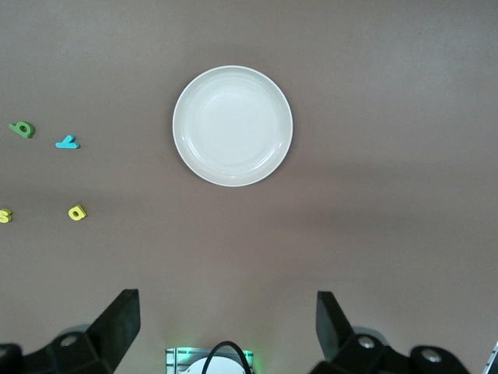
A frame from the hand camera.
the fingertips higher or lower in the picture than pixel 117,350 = higher
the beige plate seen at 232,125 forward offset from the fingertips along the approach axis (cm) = 36.9
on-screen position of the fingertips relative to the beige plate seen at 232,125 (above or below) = below
